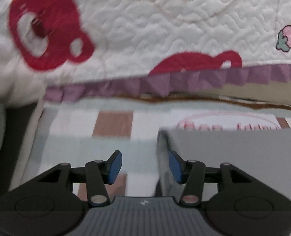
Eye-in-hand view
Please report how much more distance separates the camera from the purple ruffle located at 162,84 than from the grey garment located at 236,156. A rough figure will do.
8 cm farther.

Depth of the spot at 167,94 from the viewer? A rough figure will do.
The spot at 167,94 sits about 32 cm away.

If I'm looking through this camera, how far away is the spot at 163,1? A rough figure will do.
About 21 cm.

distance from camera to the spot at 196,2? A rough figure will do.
That's 20 cm.

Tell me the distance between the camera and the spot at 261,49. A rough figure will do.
It's 24 cm away.

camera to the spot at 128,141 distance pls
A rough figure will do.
Roughly 26 cm.

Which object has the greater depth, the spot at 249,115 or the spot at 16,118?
That's the spot at 249,115.

